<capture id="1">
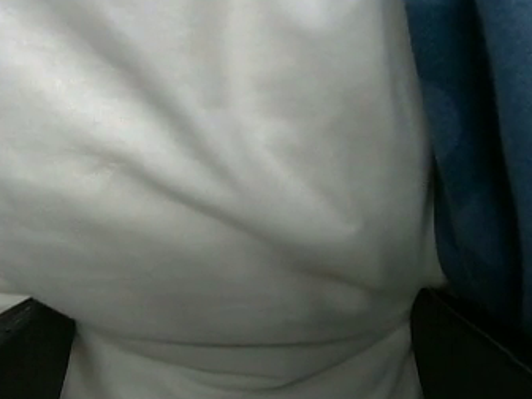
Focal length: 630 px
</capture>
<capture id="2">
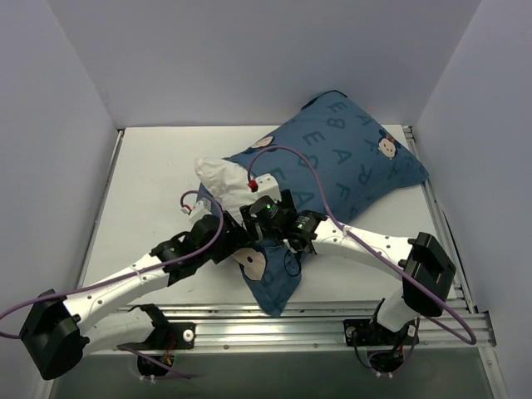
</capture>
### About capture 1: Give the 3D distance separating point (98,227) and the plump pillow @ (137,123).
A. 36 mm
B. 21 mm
B

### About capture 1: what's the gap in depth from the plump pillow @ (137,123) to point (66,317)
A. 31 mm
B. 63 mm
A

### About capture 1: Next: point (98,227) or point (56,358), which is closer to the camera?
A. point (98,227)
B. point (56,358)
A

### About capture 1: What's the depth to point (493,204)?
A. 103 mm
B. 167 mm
A

